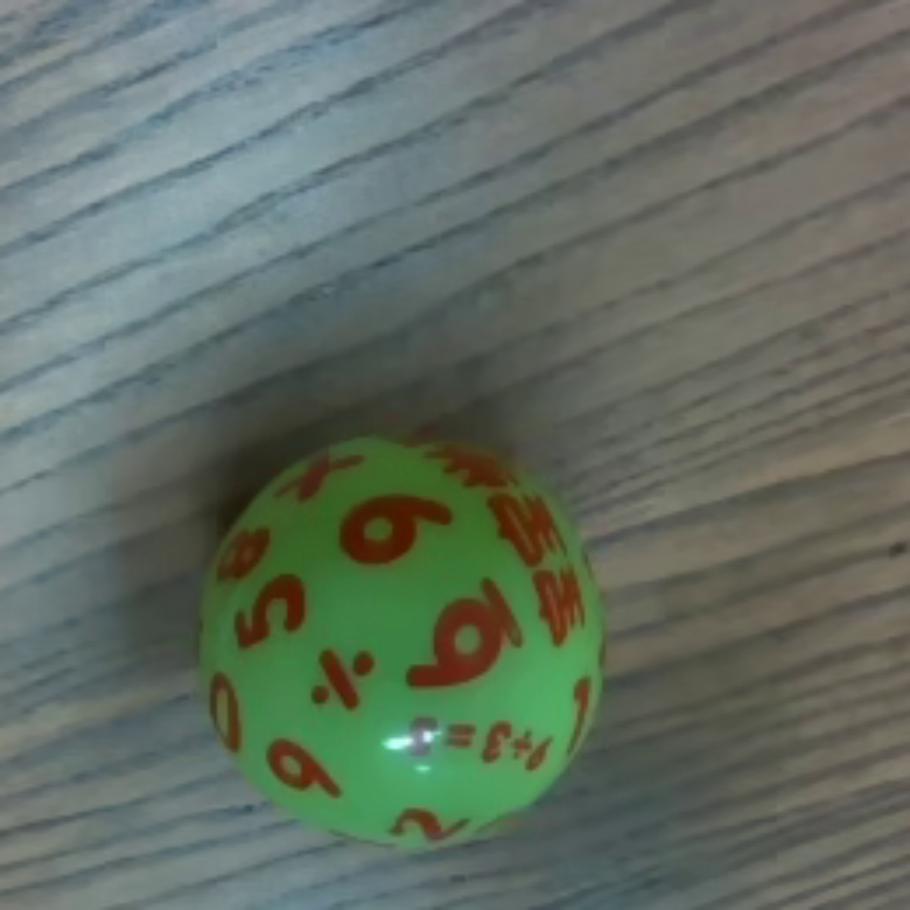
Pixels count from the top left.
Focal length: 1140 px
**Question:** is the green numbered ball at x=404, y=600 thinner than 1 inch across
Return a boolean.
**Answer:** False

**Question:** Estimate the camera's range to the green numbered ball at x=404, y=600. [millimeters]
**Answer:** That's 154 millimeters.

